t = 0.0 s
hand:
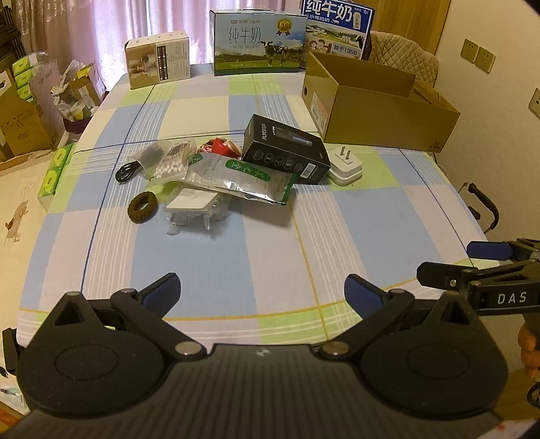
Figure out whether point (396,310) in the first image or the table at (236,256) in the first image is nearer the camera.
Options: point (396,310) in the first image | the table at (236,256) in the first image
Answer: point (396,310) in the first image
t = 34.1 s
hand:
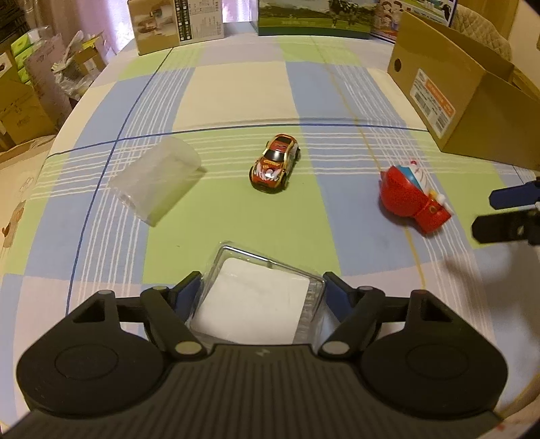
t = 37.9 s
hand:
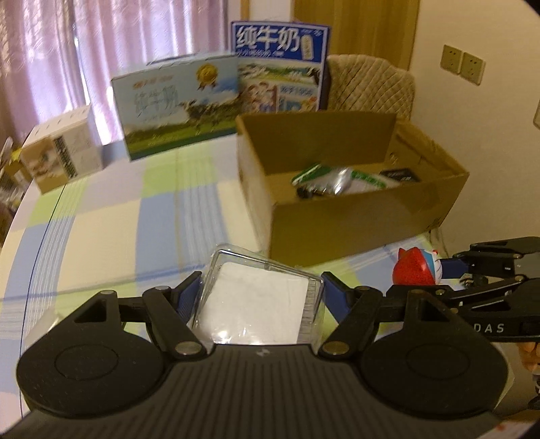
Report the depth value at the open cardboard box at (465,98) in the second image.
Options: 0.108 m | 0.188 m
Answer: 0.188 m
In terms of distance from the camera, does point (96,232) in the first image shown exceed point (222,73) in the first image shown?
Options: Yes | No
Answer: No
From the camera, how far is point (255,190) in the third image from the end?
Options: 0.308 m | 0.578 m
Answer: 0.308 m
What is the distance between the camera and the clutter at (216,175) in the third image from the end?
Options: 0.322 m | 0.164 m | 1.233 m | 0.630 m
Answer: 0.322 m
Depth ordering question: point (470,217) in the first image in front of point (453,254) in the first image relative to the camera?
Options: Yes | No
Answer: No
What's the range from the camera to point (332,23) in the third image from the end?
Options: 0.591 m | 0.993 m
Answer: 0.591 m
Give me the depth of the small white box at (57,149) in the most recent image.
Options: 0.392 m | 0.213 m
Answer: 0.392 m
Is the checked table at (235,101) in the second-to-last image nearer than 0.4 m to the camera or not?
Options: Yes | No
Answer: Yes
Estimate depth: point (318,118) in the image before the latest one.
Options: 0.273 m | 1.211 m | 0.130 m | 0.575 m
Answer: 0.273 m
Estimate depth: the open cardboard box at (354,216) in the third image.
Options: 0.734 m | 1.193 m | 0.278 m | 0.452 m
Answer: 0.278 m
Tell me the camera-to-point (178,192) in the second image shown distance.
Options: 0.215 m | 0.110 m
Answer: 0.215 m
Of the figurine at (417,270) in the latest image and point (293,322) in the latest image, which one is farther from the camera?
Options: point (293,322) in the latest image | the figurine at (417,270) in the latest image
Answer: the figurine at (417,270) in the latest image
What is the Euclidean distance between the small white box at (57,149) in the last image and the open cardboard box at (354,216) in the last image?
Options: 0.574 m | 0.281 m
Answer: 0.574 m
